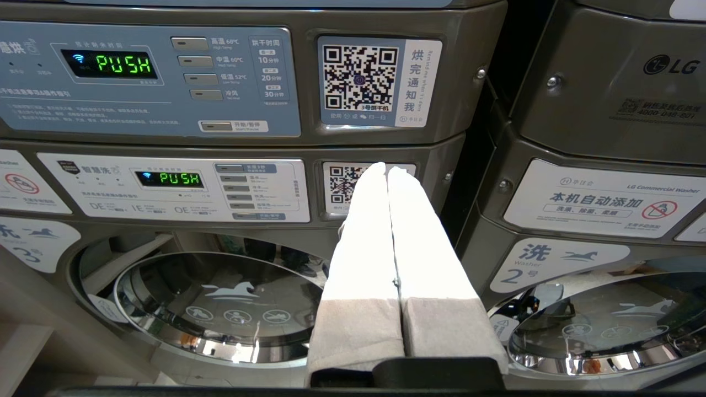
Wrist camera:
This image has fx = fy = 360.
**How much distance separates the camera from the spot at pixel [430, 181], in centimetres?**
41.6 cm

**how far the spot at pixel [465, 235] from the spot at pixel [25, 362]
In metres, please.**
0.909 m

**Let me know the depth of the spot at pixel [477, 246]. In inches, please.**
20.5 in

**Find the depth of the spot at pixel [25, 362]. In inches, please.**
29.3 in

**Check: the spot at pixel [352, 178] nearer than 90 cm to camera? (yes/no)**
yes

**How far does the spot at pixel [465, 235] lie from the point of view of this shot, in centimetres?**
53.5 cm

